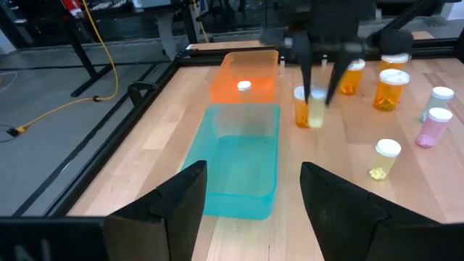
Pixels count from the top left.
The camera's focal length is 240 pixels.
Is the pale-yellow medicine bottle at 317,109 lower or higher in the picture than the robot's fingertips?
The pale-yellow medicine bottle at 317,109 is higher in the picture.

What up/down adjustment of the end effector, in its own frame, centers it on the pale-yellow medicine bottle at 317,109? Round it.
It's 3 cm down in the gripper's frame.

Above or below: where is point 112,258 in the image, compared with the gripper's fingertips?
Point 112,258 appears below the gripper's fingertips in the image.

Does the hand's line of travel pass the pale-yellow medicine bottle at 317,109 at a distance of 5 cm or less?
nope

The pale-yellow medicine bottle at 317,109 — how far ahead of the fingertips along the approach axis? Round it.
The pale-yellow medicine bottle at 317,109: 25 cm.

